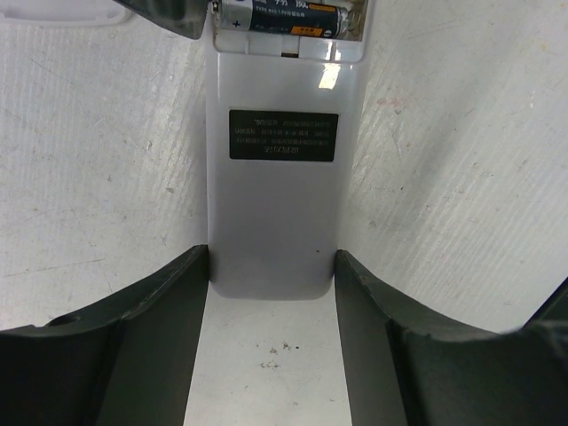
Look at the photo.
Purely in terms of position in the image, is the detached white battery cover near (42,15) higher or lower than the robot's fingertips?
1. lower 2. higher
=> 2.
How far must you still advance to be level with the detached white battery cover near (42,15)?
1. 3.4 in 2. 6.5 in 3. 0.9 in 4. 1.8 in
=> 4.
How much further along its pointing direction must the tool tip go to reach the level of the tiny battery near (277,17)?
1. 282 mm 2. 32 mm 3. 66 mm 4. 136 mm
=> 2.
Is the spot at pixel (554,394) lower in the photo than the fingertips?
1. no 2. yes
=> 2.
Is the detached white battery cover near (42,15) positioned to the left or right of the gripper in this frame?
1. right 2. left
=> 2.
